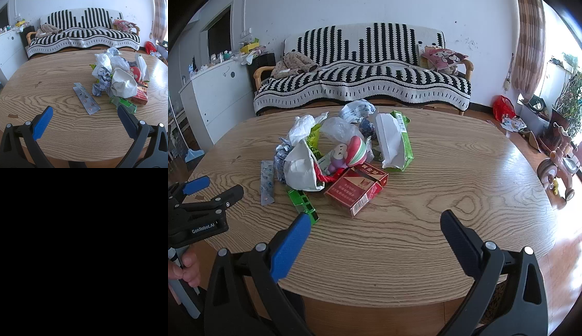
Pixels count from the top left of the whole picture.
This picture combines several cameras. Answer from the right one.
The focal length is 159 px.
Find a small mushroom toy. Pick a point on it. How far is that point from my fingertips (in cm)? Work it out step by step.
Where the fingertips would meet: pixel (376, 212), depth ≈ 12.9 cm
Small mushroom toy: pixel (349, 152), depth ≈ 24.8 cm
Forward = object depth - fingertip depth = 24.8 - 12.9 = 11.9 cm
Right of the fingertips ≈ -4.2 cm
Down from the fingertips ≈ -6.2 cm
Distance = sqrt(forward^2 + right^2 + down^2) = sqrt(11.9^2 + (-4.2)^2 + (-6.2)^2) = 14.1 cm
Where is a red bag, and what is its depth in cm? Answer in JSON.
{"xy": [503, 107], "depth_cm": 145.1}
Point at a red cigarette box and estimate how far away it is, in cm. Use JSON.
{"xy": [357, 187], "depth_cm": 23.8}
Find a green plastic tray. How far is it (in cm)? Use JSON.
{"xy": [302, 201], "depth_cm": 20.8}
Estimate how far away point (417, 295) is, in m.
0.143
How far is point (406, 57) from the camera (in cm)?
115.4
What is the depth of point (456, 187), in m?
0.266
